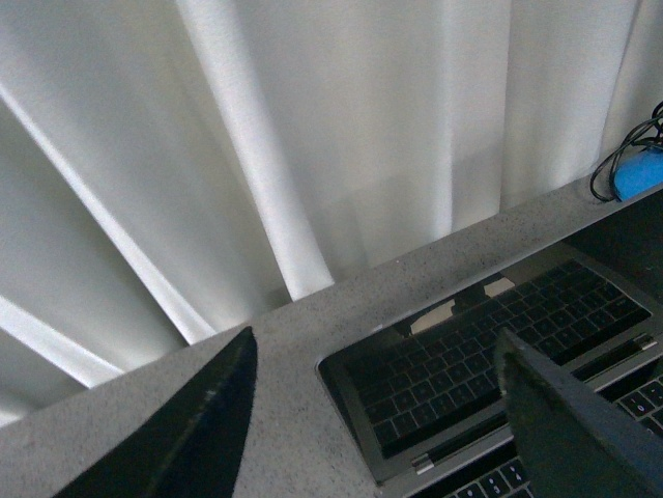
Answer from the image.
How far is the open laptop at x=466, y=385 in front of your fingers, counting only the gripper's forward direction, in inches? 7.1 in.
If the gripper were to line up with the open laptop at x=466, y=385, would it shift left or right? Right.
